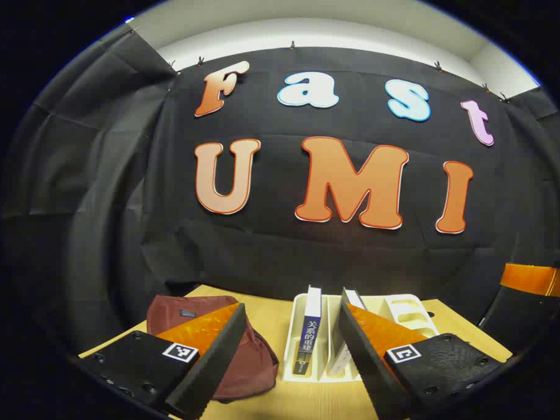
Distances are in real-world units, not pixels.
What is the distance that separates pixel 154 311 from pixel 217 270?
0.41 meters

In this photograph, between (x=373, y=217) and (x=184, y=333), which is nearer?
(x=184, y=333)

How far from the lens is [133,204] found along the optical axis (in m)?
0.70

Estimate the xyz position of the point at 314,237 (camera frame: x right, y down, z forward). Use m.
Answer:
(0.121, 0.109, 0.679)

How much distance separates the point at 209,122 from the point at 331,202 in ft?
2.04

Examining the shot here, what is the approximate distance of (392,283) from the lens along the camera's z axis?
0.65m

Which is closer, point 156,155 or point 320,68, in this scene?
point 320,68

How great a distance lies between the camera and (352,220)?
64.5 cm

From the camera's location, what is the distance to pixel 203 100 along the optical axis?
0.72 meters

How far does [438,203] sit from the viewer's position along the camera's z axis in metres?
0.54

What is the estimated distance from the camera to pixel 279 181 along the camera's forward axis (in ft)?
2.24

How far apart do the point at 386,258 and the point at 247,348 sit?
0.58m

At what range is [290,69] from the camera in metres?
0.63

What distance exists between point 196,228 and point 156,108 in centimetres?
76.6

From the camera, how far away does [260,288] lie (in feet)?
2.48

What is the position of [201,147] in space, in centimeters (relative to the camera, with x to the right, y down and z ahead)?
(-32.6, -29.3, 73.0)

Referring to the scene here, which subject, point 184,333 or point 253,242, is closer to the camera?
point 184,333

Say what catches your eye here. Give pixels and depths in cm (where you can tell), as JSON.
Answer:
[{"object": "wooden table", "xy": [317, 409]}, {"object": "white bookshelf rack", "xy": [406, 313], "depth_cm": 37.6}, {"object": "maroon schoolbag", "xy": [259, 360], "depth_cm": 32.3}, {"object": "blue-spined book", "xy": [310, 332]}, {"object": "pale book", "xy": [339, 358], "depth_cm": 29.5}]
